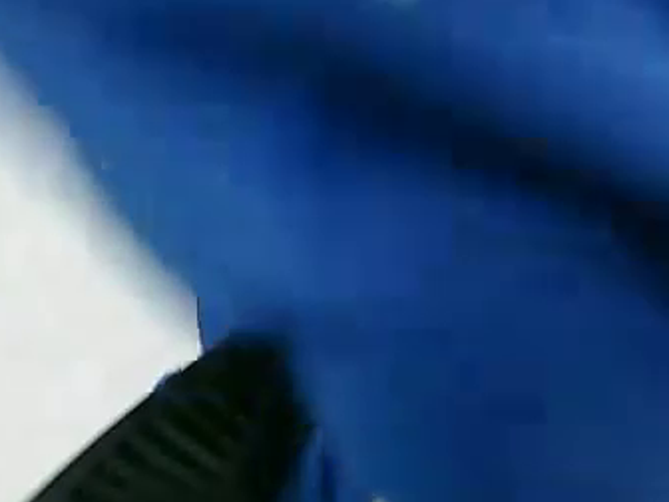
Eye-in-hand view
<question>is the camera less than 40 centimetres away from point [86, 305]
Answer yes or no.</question>
<answer>yes</answer>
<question>Which one is farther, camera-wise: point [12, 341] or point [160, 487]?</question>
<answer>As for point [12, 341] and point [160, 487], the farther away is point [12, 341].</answer>
<question>Is it more than 8 centimetres from the camera to point [4, 343]? Answer yes or no.</question>
<answer>yes</answer>
<question>Tell me how far into the scene point [122, 248] sits, measured from the camera. Use centimetres.</question>
<answer>From the viewpoint of this photo, point [122, 248] is 15.2 centimetres away.</answer>
<question>Calculate the distance from point [12, 341] to point [86, 305]. Use centimetres.</question>
<answer>The distance of point [12, 341] from point [86, 305] is about 1.6 centimetres.</answer>
